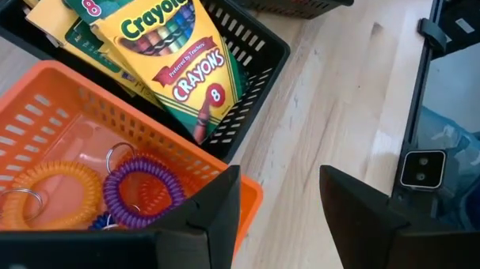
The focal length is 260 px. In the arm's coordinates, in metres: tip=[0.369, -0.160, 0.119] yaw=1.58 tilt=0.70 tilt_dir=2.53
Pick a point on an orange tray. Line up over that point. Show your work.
Orange tray: pixel (72, 143)
Where the gripper would land: (204, 177)
Error right in the picture ≈ -0.097 m
Error up in the picture ≈ 0.024 m
Picture right, in the arm's axes = (cos(yaw), sin(yaw)) = (cos(1.58), sin(1.58)) = (-0.009, 1.000)
Picture up, in the arm's axes = (-sin(yaw), cos(yaw)) = (-1.000, -0.009)
Move = error right × picture right + error up × picture up = -0.097 × (-0.009, 1.000) + 0.024 × (-1.000, -0.009) = (-0.023, -0.097) m
Goal = tip + move = (0.369, -0.160) + (-0.023, -0.097) = (0.346, -0.257) m
Distance to move = √((-0.023)² + (-0.097)²) = 0.100 m
Lined up to begin with (within 0.02 m)? 0.100 ≥ 0.02, so no
